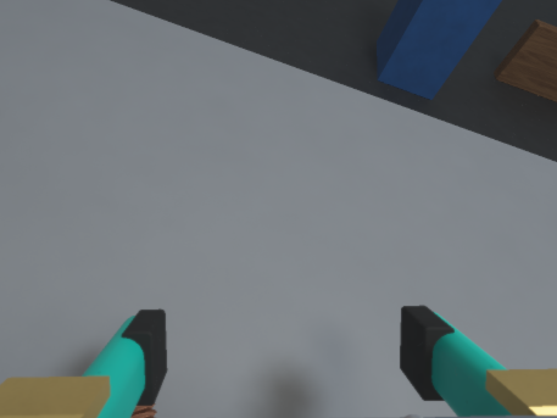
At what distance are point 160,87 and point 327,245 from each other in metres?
0.145

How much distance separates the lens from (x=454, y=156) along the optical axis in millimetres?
318

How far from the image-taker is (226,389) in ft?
0.531

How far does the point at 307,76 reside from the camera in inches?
12.93

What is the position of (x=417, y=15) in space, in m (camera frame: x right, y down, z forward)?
(0.523, -0.732, 1.637)

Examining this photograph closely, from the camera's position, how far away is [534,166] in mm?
345

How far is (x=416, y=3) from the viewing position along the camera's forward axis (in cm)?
166.6

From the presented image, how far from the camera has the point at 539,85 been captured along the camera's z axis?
2236mm

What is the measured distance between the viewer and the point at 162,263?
0.613 feet

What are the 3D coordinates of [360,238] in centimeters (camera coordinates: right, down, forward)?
(4.4, 1.6, 23.5)

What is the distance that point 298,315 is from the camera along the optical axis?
0.632ft

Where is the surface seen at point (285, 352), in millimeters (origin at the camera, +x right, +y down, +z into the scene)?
(3, 60, 179)

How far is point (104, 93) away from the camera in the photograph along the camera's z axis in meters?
0.245

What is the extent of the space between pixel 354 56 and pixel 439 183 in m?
1.787
